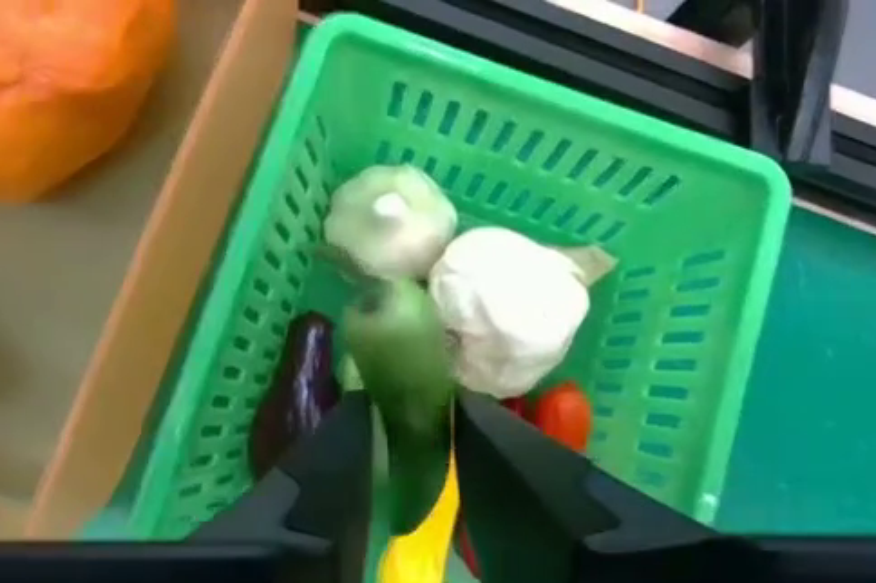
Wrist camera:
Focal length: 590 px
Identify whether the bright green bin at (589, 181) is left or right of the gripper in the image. right
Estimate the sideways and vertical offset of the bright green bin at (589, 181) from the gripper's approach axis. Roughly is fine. 0.05m right / 0.04m up
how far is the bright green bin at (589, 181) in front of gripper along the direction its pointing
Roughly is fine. 0.06m
